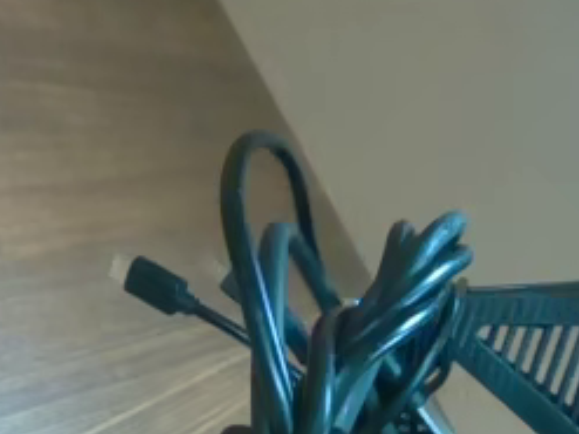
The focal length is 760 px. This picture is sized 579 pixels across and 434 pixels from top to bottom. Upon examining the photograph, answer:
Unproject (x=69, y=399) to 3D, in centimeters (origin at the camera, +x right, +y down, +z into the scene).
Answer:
(-13.7, 11.3, 47.4)

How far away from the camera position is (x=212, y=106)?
800 mm

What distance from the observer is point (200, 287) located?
25.00 inches

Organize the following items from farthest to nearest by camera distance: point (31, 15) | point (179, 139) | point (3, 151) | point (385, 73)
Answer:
point (385, 73), point (179, 139), point (31, 15), point (3, 151)

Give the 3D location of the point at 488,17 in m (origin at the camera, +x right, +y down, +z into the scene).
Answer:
(0.212, -0.213, 0.804)

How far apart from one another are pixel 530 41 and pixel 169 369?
1.653 ft

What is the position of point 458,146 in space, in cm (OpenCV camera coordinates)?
(18.6, -7.8, 83.6)

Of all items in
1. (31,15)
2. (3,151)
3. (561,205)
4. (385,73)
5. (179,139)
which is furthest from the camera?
(385,73)

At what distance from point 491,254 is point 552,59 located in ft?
0.707

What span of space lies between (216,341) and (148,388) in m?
0.096

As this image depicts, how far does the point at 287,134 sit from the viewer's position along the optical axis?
0.909 meters

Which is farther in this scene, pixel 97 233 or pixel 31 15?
pixel 31 15

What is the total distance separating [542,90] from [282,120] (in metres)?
0.304

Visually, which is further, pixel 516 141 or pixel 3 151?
pixel 516 141

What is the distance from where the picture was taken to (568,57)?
2.527 ft

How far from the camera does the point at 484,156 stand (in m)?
0.823

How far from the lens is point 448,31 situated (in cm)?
82.6

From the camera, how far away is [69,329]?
0.501m

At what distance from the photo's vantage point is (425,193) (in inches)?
33.84

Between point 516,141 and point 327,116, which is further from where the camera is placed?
point 327,116

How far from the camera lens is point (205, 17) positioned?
2.924 ft

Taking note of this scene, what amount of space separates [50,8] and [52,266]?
0.263 metres

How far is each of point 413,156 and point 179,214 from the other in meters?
0.316
